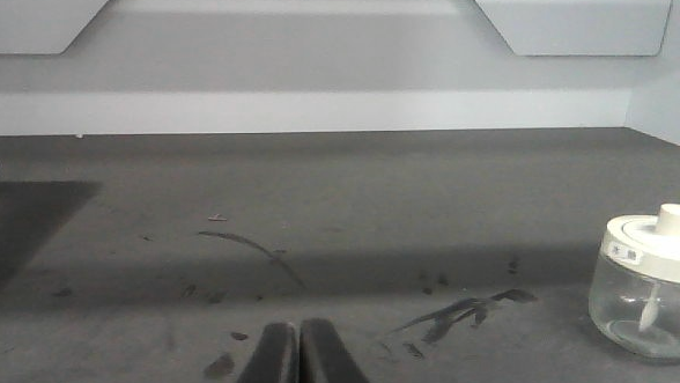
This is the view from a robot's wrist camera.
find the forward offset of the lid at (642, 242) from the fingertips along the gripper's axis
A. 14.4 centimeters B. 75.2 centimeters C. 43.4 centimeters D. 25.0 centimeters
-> D.
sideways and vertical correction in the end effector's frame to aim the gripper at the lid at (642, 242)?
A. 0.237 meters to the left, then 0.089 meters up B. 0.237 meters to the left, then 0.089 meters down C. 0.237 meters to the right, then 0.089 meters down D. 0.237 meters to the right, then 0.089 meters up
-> C.
